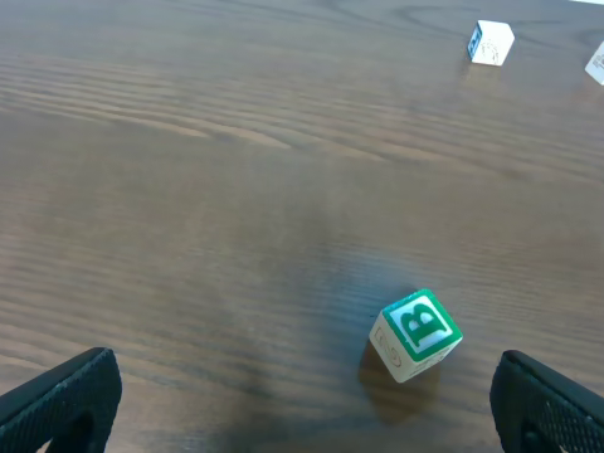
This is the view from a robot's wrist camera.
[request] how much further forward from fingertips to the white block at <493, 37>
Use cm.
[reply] 34.9 cm.
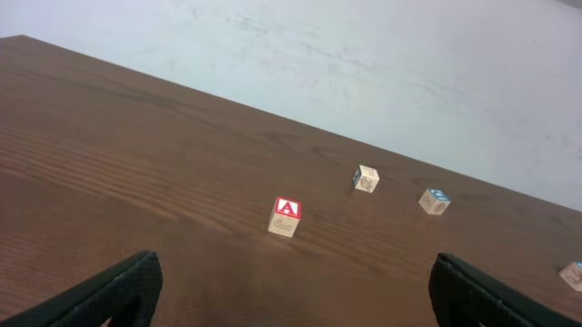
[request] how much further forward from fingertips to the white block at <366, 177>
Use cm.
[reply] 33.1 cm.
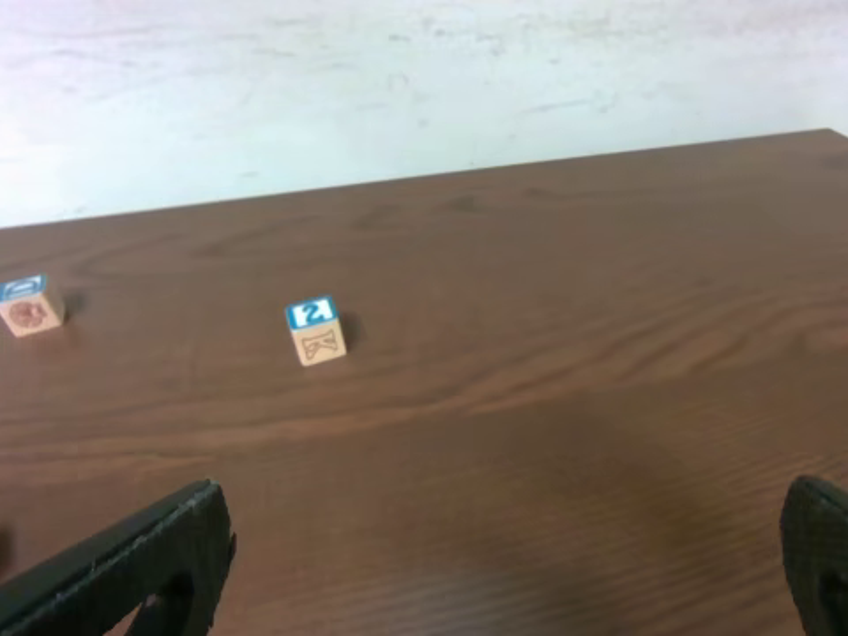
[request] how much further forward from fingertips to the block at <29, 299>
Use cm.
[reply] 29.1 cm.
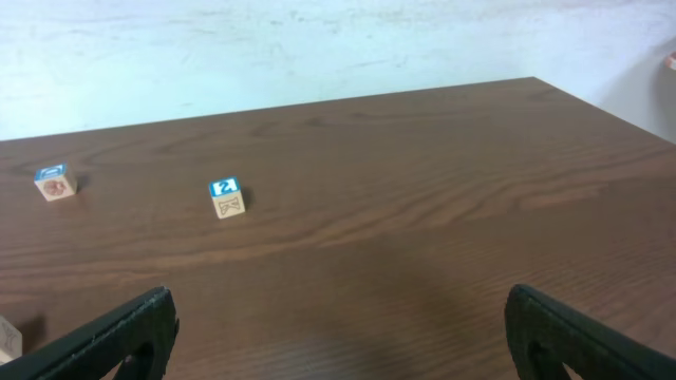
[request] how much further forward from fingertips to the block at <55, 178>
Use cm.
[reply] 29.1 cm.
